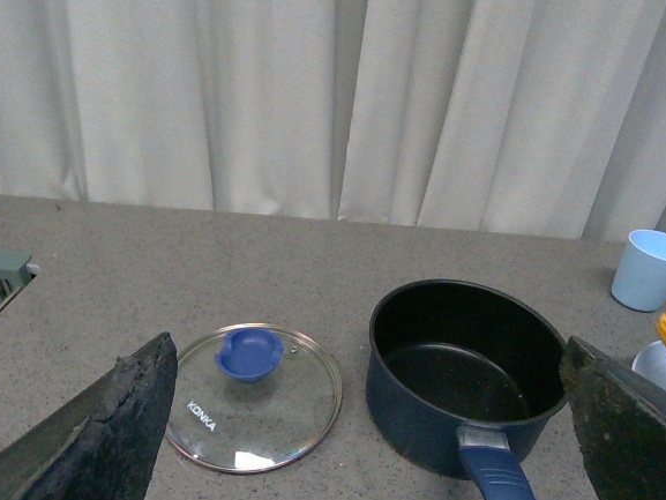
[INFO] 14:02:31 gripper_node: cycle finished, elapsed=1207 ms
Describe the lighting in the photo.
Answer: Soft, even and fairly bright.
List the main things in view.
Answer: Dark pot with blue handle, glass lid, light blue cup, white curtain, grey tabletop, dark gripper fingers.
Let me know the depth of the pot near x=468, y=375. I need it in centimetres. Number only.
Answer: 46.1
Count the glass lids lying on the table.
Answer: There is one glass lid on the table.
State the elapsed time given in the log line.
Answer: 1207 ms
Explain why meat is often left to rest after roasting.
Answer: Resting lets the juices settle back through the meat, so less runs out when it is cut.
